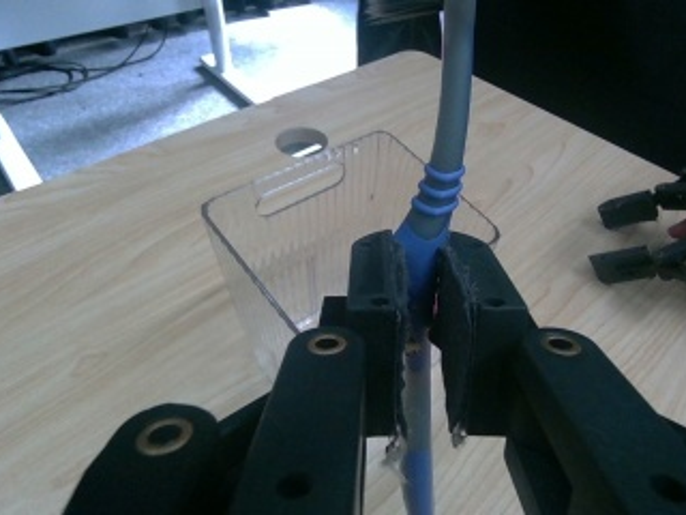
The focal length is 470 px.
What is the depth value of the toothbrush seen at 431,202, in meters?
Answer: Depth: 0.094 m.
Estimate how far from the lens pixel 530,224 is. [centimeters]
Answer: Depth: 37.2 cm.
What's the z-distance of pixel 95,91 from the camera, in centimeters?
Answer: The camera is 159.8 cm from pixel 95,91.
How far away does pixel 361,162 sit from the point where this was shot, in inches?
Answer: About 10.0 in from the camera.
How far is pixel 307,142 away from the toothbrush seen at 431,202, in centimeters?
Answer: Looks like 36.6 cm.
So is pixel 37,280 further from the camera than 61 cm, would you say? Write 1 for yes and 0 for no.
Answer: 0
